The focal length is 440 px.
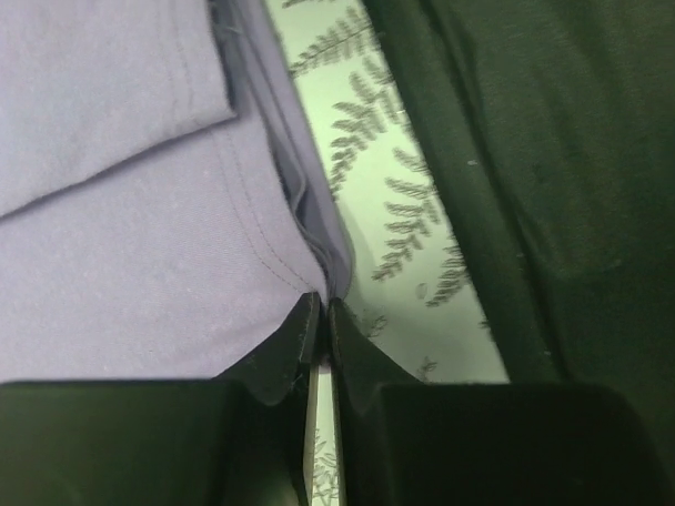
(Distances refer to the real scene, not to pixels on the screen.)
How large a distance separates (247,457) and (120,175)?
0.156 meters

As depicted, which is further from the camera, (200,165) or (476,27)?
(200,165)

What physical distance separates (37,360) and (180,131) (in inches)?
4.99

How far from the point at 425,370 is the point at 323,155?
81 millimetres

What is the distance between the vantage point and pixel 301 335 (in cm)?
10.3

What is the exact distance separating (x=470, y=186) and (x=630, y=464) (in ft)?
0.378

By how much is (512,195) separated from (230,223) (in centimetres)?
9.5

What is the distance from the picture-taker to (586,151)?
5.05 inches

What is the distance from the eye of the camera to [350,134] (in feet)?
0.471

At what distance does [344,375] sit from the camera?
8.1 centimetres

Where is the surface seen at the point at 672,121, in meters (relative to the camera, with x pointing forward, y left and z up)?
(0.122, -0.093, 0.037)

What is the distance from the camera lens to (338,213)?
0.487 ft

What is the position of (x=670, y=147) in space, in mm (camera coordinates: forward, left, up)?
(123, -93, 30)

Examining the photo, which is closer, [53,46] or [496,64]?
[496,64]

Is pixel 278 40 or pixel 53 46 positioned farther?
pixel 53 46

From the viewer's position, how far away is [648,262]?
0.422 ft

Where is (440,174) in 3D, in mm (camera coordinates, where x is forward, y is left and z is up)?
(140, -33, 25)

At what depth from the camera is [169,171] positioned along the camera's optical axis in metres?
0.159

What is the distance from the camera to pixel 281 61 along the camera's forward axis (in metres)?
0.145

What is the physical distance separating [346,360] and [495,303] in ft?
0.237

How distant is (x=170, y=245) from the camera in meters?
0.162
